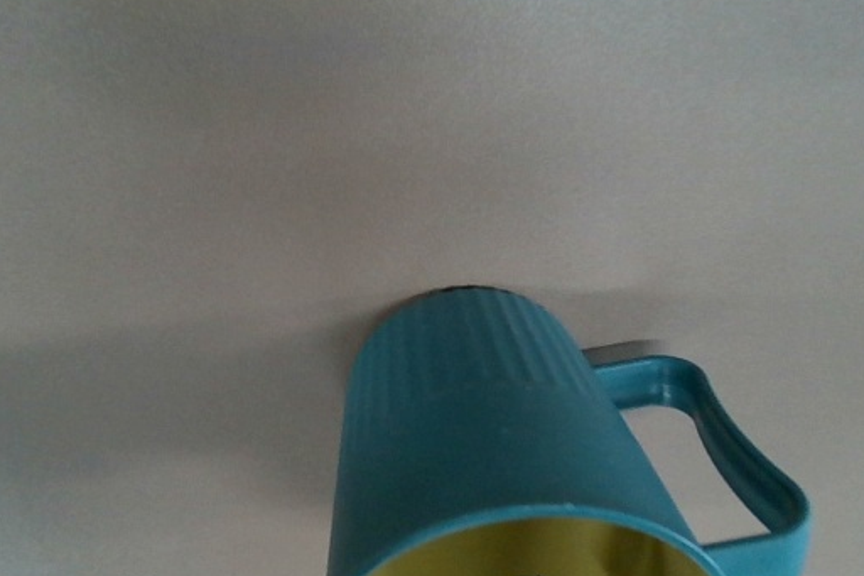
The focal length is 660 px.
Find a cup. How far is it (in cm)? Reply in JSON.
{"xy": [518, 532], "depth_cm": 19.2}
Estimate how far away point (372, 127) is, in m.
0.17
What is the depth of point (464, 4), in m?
0.15
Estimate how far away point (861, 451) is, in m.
0.22
